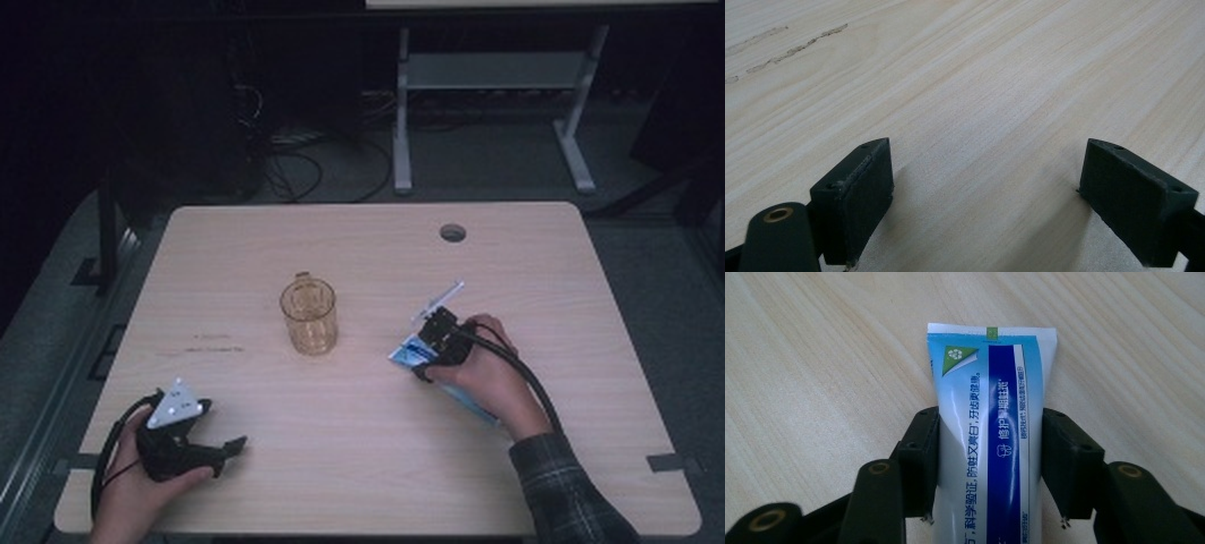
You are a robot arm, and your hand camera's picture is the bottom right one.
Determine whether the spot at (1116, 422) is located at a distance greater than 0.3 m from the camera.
no
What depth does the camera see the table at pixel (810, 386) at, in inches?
4.6 in
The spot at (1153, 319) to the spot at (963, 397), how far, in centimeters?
10.6 cm
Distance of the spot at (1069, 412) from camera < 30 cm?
yes
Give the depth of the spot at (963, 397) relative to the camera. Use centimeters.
9.2 cm
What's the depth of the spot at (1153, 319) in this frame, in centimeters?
12.0 cm
